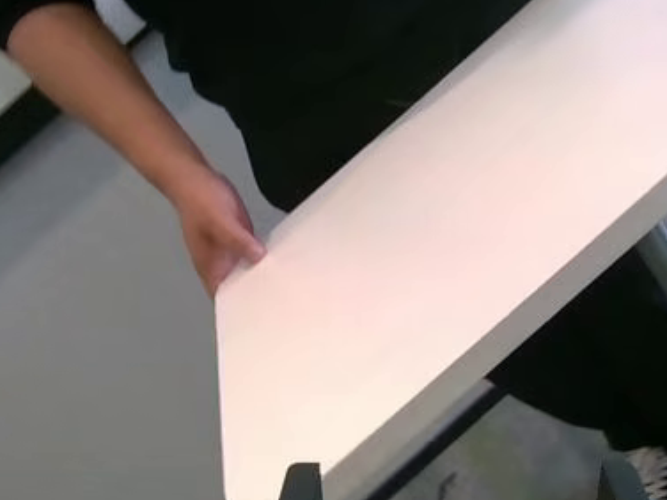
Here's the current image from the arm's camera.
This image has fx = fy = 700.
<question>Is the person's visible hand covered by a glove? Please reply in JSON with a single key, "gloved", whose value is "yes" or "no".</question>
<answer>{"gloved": "no"}</answer>
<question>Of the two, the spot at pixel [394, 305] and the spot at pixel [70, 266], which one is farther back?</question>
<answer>The spot at pixel [70, 266].</answer>
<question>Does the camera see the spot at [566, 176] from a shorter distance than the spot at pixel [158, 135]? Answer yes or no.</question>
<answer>Yes.</answer>
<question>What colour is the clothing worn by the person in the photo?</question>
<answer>The person's clothing is black.</answer>
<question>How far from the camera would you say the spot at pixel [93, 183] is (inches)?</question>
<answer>48.1 inches.</answer>
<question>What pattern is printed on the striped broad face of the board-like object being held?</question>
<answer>None; that face is plain.</answer>
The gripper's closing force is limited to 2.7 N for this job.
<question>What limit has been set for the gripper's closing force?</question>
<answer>2.7 N</answer>
